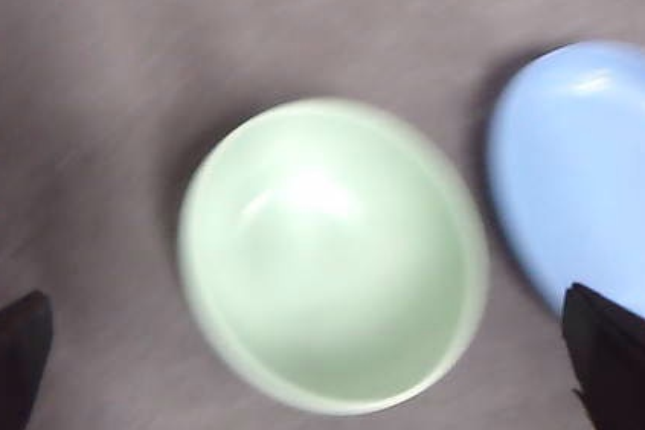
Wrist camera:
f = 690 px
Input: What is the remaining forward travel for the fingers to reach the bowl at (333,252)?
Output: About 21.0 centimeters along the axis.
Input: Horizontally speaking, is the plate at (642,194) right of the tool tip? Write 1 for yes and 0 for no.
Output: 1
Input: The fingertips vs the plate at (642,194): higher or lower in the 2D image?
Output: In the 2D image, the fingertips appear lower than the plate at (642,194).
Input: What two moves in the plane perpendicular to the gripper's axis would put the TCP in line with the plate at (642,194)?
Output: Shift 20.4 centimeters to the right and 11.1 centimeters down.
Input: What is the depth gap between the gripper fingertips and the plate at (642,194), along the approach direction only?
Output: Around 28.7 centimeters to go.
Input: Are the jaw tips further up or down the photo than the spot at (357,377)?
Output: In the photo, the jaw tips appear further up.
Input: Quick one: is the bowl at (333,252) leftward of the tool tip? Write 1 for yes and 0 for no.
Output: 0
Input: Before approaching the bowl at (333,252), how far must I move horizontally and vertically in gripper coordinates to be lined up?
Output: The alignment correction needed for the bowl at (333,252) in the end effector's frame is 1.1 centimeters to the right and 10.9 centimeters down.
